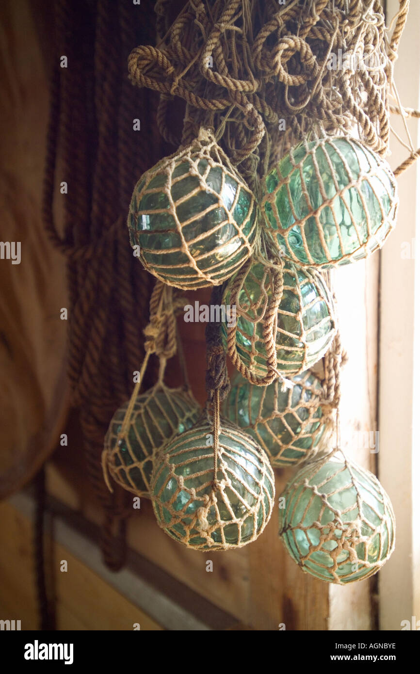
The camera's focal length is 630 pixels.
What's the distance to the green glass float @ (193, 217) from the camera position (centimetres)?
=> 58.7 centimeters
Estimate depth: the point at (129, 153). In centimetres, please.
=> 83.7 centimeters
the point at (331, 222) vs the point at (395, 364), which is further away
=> the point at (395, 364)
